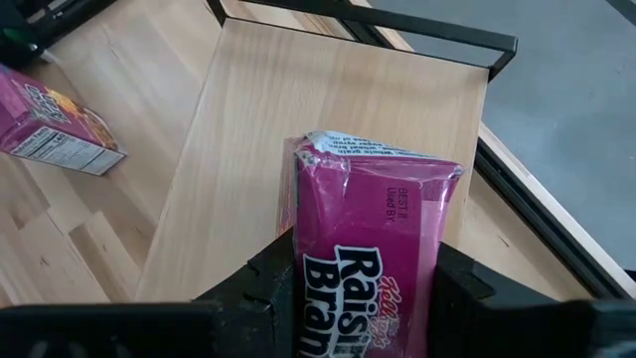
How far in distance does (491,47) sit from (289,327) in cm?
19.5

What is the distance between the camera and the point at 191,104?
0.39 metres

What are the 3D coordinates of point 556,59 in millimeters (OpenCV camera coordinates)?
(942, -490, 1300)

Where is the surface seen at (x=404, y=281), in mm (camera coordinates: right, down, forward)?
(19, 24, 76)

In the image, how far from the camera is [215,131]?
0.22m

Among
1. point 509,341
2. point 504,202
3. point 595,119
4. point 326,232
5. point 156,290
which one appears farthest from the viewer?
point 595,119

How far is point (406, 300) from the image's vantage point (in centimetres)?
7.7

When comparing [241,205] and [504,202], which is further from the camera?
[504,202]

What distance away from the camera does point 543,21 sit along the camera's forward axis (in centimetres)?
133.4

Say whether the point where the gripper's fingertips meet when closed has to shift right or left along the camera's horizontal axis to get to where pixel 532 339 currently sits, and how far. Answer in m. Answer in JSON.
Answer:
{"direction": "right", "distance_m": 0.018}

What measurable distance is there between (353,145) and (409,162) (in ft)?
0.05

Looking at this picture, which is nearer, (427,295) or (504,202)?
(427,295)

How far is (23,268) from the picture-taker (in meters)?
0.36

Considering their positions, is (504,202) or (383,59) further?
(504,202)

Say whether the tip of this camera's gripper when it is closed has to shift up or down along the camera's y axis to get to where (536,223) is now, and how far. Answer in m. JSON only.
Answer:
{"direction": "down", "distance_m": 0.027}

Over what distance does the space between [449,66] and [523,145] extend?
4.007 ft

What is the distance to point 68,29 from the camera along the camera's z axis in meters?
0.41

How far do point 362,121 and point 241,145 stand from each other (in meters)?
0.08

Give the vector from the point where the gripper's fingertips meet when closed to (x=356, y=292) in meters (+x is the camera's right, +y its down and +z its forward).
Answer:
(-0.003, 0.008, -0.034)

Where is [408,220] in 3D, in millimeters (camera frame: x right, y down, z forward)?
(20, 10, 75)

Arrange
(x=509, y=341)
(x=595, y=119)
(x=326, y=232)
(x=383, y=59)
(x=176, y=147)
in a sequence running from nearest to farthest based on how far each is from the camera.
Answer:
(x=509, y=341), (x=326, y=232), (x=383, y=59), (x=176, y=147), (x=595, y=119)

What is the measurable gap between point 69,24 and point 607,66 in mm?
1730

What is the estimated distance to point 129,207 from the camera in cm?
36.7

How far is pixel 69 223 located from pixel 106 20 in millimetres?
259

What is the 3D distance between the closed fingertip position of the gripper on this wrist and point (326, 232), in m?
0.04

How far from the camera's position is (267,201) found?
0.21 metres

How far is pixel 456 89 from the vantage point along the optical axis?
22.2 centimetres
